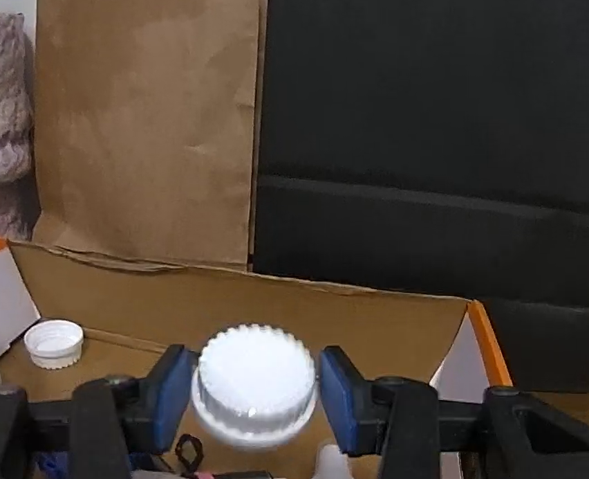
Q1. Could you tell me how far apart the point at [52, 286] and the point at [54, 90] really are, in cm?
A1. Close to 16.9 cm.

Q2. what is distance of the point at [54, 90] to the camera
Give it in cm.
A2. It's about 38.8 cm away.

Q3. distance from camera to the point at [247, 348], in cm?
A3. Looks like 15.1 cm.

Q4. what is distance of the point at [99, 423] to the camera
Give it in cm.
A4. Its depth is about 7.7 cm.

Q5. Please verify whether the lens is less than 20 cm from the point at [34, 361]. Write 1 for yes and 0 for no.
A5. 0

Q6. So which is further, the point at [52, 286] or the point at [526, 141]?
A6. The point at [52, 286] sits farther back.

